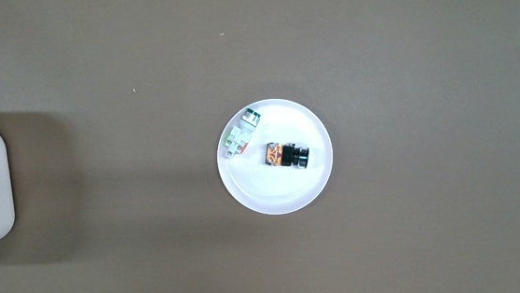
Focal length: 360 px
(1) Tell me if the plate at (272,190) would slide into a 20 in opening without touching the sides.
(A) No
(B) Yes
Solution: B
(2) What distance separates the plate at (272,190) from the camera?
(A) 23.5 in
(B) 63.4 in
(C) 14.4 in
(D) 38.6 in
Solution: A
